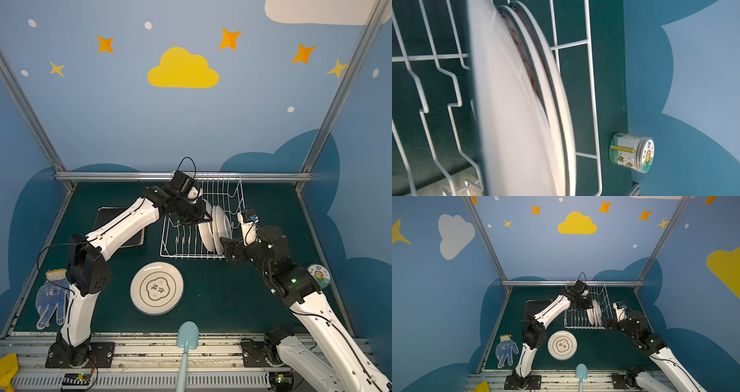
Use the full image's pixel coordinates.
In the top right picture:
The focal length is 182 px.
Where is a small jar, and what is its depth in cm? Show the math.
Position in the image: (631, 153)
Opposite edges: (608, 149), (654, 156)
Apparent span = sqrt((654 - 608)**2 + (156 - 149)**2) = 47 px
Physical span ~ 11.7 cm
Distance = focal length * physical span / apparent span = 182 * 11.7 / 47 = 45.3 cm
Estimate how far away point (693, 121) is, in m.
0.481
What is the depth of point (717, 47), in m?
0.408
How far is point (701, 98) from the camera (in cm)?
45.4
